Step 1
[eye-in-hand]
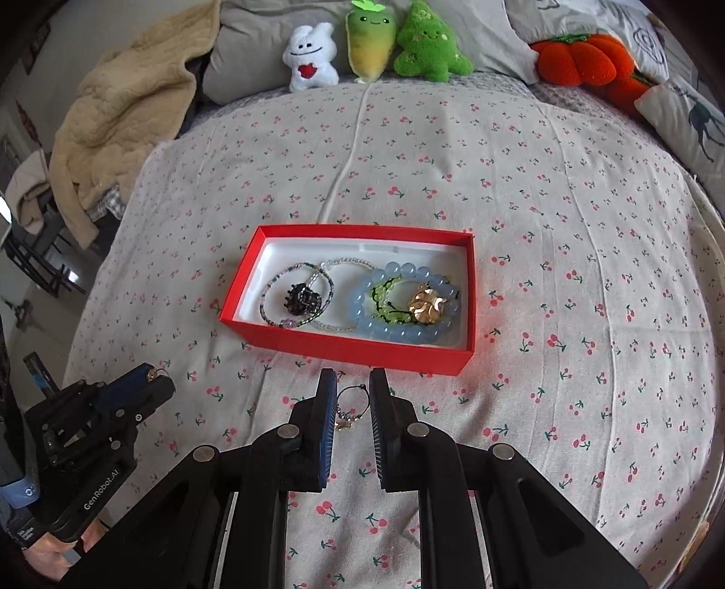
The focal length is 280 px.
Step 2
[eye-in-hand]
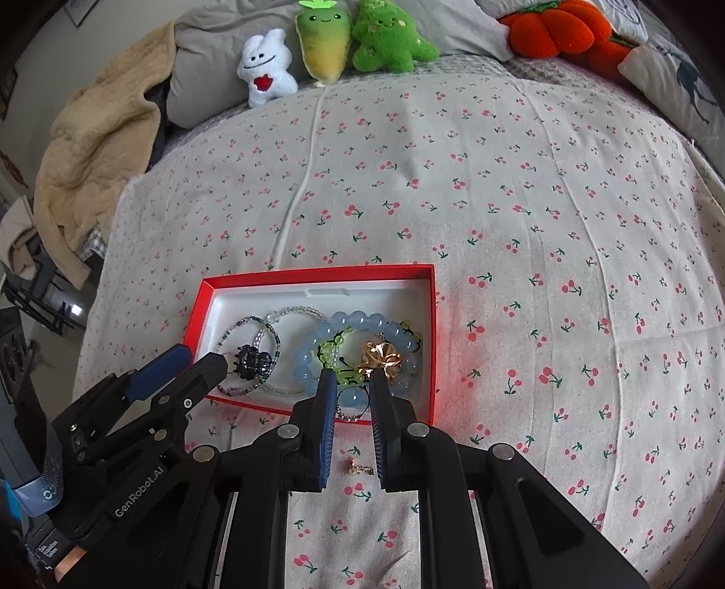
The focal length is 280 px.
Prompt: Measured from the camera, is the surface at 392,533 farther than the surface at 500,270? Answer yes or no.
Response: no

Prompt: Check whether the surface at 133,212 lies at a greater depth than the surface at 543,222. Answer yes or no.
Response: yes

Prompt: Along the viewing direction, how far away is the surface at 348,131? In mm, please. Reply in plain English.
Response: 304 mm or so.

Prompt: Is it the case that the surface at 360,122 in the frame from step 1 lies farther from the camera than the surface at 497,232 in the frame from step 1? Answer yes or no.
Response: yes

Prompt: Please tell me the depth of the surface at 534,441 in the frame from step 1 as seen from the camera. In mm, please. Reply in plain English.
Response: Roughly 154 mm.

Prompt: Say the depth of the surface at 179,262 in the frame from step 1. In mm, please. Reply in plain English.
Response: Its depth is about 315 mm.

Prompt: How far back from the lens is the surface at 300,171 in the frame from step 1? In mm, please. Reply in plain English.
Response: It's roughly 345 mm from the lens.

